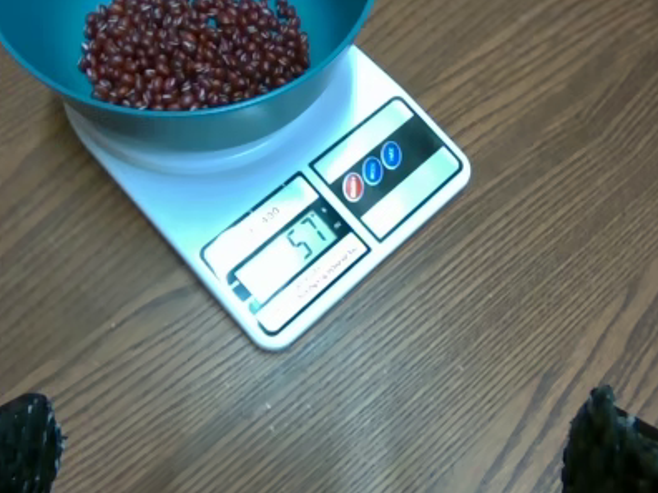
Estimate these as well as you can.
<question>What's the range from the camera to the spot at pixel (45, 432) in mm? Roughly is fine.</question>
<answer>92</answer>
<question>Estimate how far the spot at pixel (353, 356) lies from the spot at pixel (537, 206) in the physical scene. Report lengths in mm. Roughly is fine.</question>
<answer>137</answer>
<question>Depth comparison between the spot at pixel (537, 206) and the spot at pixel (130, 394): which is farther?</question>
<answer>spot at pixel (537, 206)</answer>
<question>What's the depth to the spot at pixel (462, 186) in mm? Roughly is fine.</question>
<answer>293</answer>
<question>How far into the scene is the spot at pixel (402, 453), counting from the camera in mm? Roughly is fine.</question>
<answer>260</answer>
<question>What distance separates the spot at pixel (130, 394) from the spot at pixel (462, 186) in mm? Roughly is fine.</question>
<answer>200</answer>
